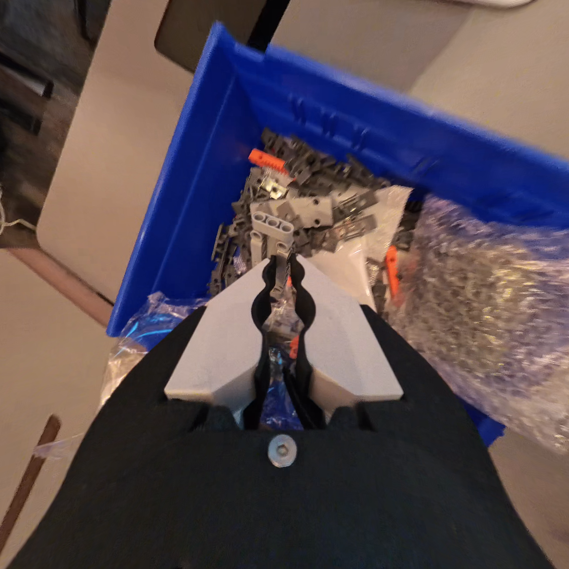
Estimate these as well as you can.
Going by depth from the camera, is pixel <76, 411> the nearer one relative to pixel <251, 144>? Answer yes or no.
No

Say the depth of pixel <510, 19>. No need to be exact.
Roughly 18 cm.

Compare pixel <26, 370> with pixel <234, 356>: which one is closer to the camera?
Pixel <234, 356> is nearer the lens.

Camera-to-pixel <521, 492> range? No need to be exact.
Approximately 23 cm.

